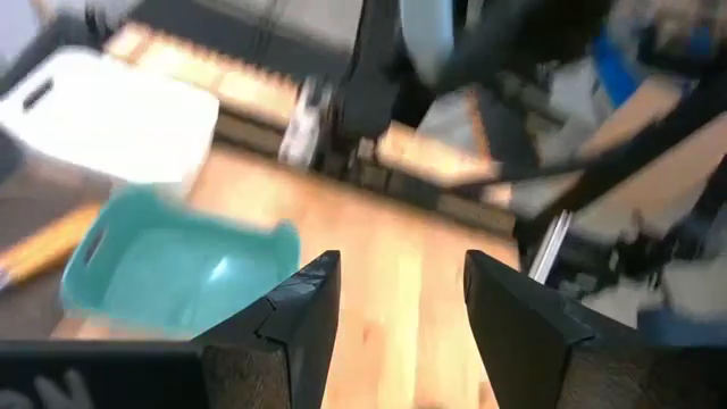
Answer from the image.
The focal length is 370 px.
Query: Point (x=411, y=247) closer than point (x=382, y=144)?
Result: yes
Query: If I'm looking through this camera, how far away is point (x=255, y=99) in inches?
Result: about 24.7 in
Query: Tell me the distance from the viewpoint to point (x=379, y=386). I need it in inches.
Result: about 17.5 in
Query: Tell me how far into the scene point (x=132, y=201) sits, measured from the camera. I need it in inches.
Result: about 15.7 in
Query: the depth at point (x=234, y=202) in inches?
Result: about 20.1 in
